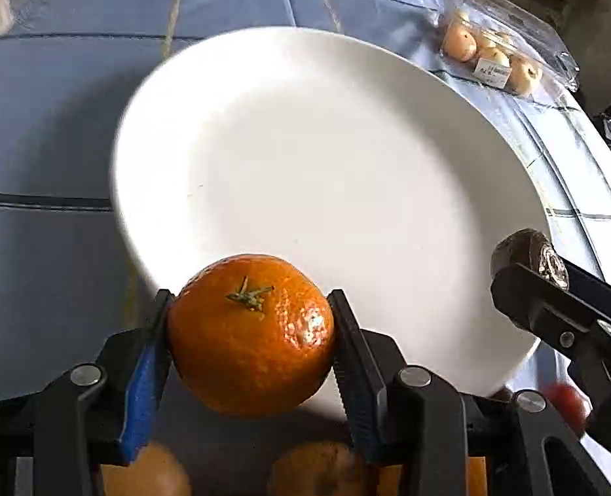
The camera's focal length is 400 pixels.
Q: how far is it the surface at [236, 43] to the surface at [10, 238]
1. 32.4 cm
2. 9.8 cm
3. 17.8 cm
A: 3
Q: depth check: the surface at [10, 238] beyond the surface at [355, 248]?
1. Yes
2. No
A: 2
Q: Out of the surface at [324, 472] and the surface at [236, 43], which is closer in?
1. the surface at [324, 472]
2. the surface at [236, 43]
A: 1
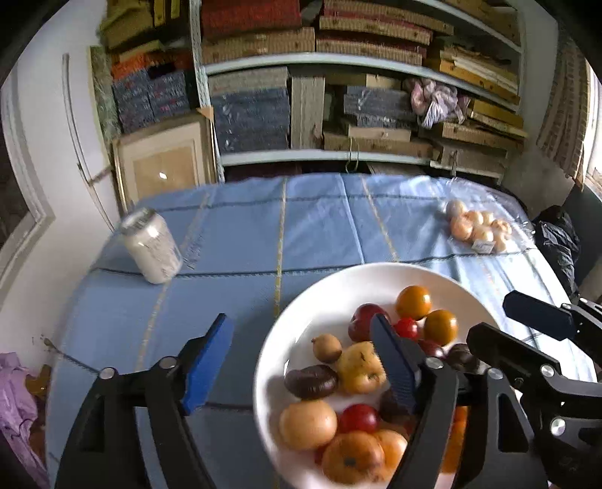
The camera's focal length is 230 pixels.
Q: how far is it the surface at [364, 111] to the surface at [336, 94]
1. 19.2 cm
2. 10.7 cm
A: 1
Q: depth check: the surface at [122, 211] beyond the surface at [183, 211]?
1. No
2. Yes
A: 2
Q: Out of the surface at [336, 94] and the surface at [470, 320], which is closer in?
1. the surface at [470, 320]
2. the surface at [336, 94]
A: 1
